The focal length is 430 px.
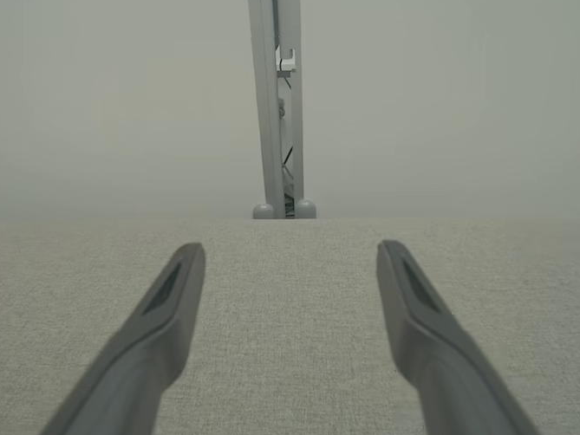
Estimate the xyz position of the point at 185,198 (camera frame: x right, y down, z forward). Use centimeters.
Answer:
(-19.2, -3.6, 77.6)

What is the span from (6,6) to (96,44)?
0.460 feet

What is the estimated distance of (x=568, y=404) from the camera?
25.6 cm

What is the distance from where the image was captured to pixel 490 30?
63.3cm

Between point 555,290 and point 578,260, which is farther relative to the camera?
point 578,260

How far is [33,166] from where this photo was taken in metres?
0.749

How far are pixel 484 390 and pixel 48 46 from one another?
0.772 metres

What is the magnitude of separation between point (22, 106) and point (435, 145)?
27.17 inches

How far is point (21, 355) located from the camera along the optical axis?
294mm

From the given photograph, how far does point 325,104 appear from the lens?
2.293ft

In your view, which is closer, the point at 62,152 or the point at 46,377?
the point at 46,377

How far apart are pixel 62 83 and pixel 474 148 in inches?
26.96

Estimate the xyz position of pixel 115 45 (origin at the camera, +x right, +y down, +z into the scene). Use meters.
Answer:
(-0.269, -0.266, 0.653)

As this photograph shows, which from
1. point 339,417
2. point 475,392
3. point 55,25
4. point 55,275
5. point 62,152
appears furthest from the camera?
point 62,152

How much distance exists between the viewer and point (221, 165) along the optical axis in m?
0.746

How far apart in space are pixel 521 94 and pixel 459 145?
0.388ft

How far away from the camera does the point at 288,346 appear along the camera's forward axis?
0.297 m

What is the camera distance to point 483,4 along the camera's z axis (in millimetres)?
617

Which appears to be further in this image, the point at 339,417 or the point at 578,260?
the point at 578,260

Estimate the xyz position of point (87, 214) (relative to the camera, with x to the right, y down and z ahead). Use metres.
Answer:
(-0.377, -0.006, 0.791)

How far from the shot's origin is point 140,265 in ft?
1.292

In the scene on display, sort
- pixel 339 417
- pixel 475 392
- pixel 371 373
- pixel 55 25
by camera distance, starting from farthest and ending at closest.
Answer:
pixel 55 25 → pixel 371 373 → pixel 339 417 → pixel 475 392

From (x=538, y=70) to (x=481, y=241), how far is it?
0.392 m
